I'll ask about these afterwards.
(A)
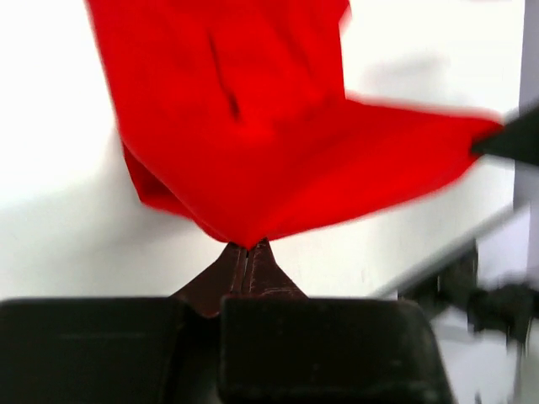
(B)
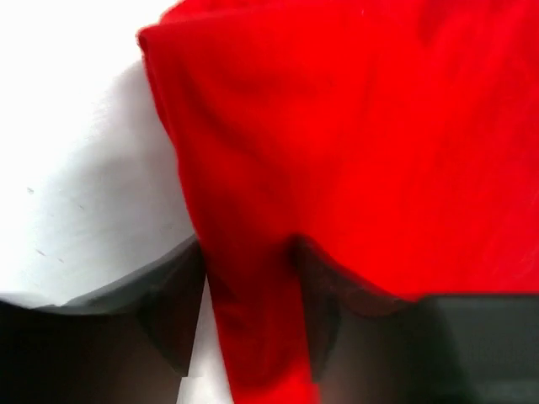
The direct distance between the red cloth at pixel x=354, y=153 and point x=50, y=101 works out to 12 centimetres.
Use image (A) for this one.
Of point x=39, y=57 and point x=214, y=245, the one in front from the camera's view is point x=39, y=57.
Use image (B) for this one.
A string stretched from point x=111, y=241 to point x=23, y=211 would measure 3 centimetres.
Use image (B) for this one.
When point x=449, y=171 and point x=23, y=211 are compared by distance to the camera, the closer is point x=23, y=211.
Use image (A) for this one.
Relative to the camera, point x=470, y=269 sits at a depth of 58 centimetres.
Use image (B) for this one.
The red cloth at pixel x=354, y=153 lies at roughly 15 centimetres from the camera.
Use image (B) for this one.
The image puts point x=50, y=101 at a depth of 12 centimetres.
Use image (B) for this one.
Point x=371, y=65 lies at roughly 14 centimetres from the camera.
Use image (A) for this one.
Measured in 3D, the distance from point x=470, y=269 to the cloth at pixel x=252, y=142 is 50 centimetres.
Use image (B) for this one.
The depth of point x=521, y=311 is 3 centimetres.
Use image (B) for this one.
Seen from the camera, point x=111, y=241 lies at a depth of 14 centimetres.
